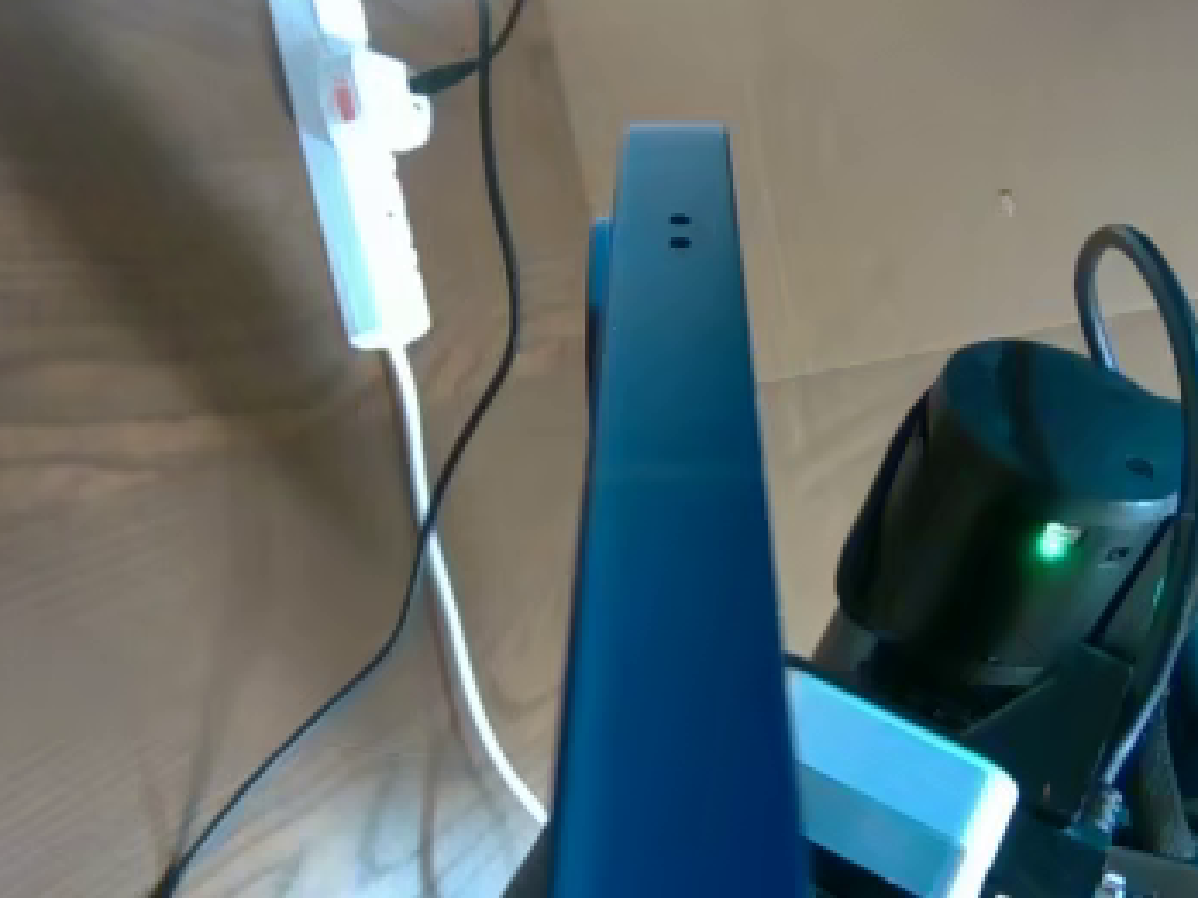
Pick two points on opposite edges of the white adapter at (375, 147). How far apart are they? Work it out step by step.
Physical span ≈ 6.9 cm
Edge pixels: (309, 164), (429, 135)
Span in pixels = √((429 − 309)² + (164 − 135)²) = 123 px
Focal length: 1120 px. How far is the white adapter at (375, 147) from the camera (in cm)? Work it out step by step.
Distance = focal length × physical span ÷ span in pixels = 1120 × 6.9 ÷ 123 = 62.8 cm
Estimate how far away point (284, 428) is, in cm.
54.6
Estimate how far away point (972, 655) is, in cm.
25.1
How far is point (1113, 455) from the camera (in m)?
0.240
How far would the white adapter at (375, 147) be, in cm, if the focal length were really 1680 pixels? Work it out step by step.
Distance = focal length × physical span ÷ span in pixels = 1680 × 6.9 ÷ 123 = 94.2 cm
